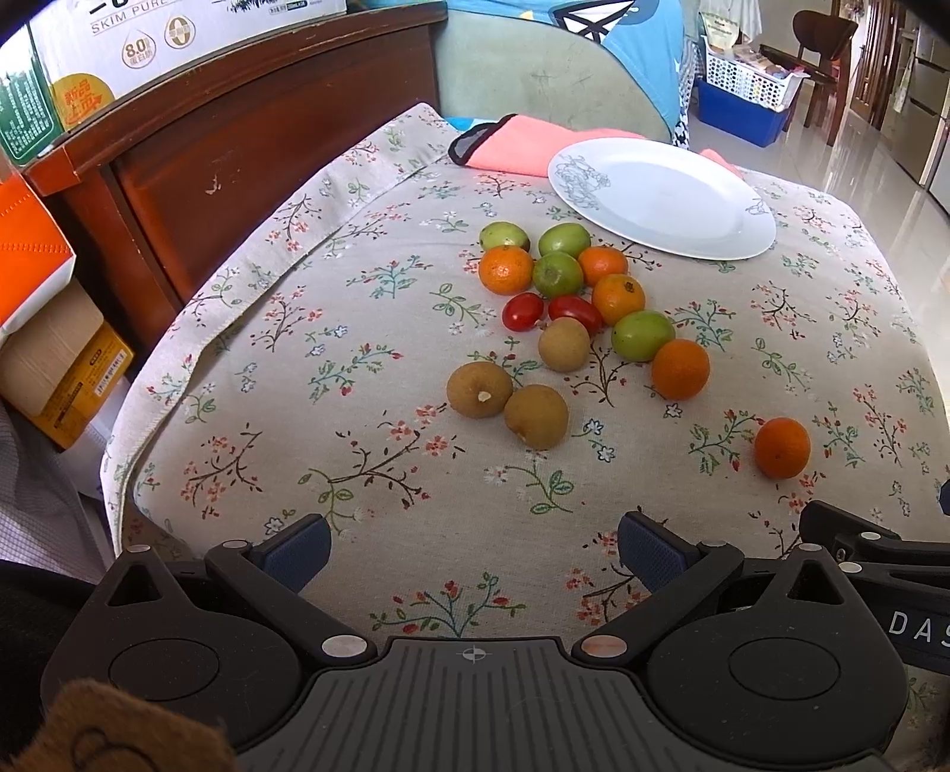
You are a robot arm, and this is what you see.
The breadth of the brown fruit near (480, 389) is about 30 mm.
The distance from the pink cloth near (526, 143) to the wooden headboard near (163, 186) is 318 mm.
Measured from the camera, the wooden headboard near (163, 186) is 219 mm away.
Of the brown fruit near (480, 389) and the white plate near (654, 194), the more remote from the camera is the white plate.
